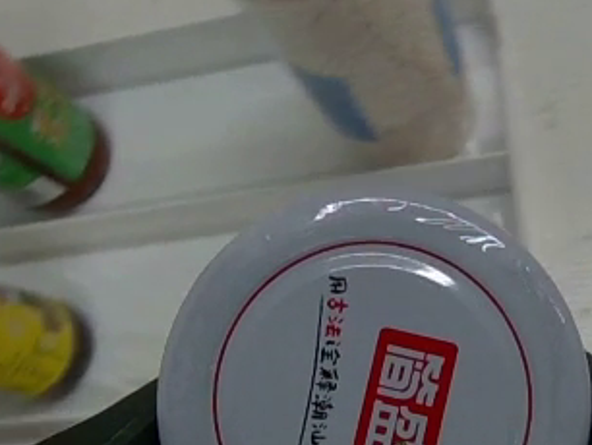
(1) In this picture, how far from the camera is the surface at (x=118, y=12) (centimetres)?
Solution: Around 40.4 cm
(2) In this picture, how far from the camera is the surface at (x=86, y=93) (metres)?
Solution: Around 0.387 m
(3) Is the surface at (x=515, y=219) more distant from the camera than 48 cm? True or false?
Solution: False
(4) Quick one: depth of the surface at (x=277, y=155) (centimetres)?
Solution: Around 34.4 cm
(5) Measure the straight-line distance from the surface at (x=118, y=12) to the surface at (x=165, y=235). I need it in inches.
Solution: Around 5.0 in
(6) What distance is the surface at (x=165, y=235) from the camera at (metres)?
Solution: Around 0.348 m
